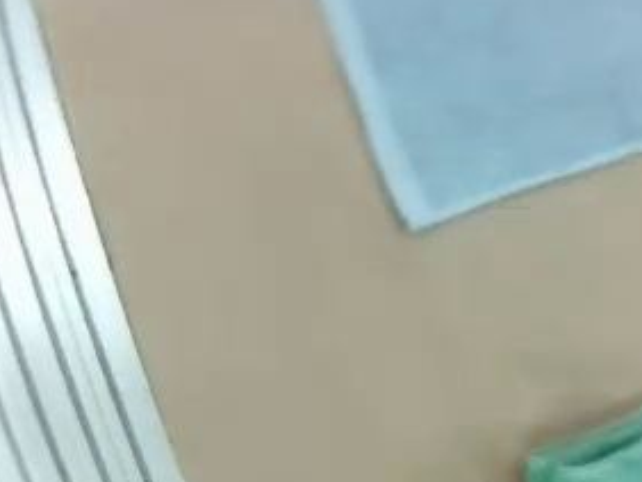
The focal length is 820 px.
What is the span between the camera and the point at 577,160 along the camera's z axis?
0.517 metres

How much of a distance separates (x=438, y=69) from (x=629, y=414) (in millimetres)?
260

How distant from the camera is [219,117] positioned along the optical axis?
19.28 inches

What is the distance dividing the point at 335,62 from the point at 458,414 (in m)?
0.231

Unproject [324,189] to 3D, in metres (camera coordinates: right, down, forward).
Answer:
(0.002, -0.031, 0.495)

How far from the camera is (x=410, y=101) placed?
0.506 meters

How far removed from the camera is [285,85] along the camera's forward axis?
496mm

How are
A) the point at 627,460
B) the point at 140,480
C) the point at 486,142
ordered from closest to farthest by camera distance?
the point at 627,460
the point at 486,142
the point at 140,480

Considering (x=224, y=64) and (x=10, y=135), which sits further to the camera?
(x=10, y=135)

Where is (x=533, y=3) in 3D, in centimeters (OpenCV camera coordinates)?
(13.8, -16.1, 52.0)

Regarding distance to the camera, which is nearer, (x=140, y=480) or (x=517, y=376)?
(x=517, y=376)

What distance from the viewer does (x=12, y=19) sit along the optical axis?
1.999 feet

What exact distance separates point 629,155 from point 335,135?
0.651ft

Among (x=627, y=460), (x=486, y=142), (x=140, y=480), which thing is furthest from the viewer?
(x=140, y=480)

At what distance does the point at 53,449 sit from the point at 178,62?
0.308 metres

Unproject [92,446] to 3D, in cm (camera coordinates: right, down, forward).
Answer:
(-17.7, 15.3, 59.8)

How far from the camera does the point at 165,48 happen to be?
0.488 m

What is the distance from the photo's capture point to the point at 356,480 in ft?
1.592

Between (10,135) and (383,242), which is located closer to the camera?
(383,242)

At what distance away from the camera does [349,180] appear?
0.497 meters

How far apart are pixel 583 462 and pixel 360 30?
0.303m

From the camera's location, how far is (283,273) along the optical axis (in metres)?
0.488

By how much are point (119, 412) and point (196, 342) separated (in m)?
0.163
